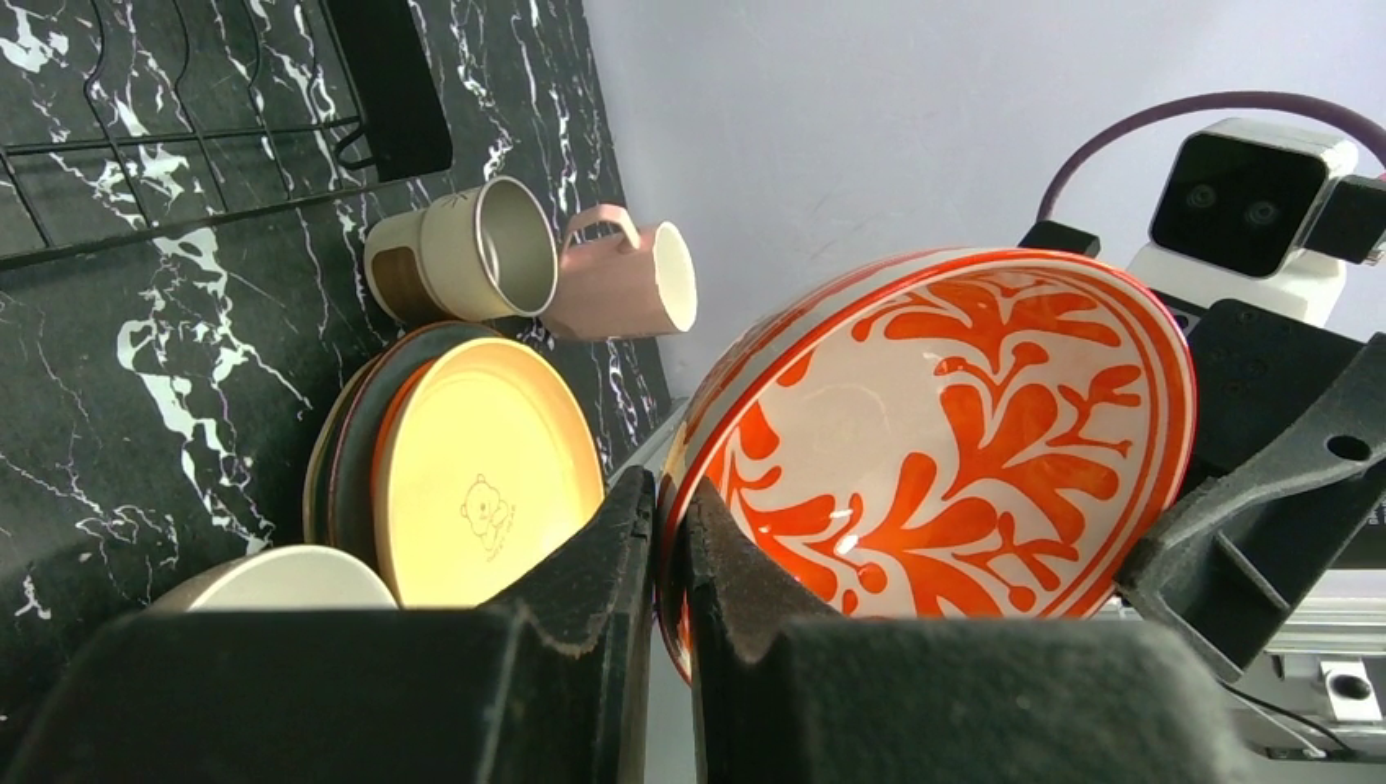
Could the gripper sweep through the whole left half of the photo and hit the steel cup @ (464, 253)?
yes
Using clock directions with 12 straight ahead, is the steel cup @ (464, 253) nearer 9 o'clock or 3 o'clock for someone in front of the camera facing it?
3 o'clock
In a right-to-left scan of the image, is the red floral bowl @ (950, 441) met before or after the midpoint?
before
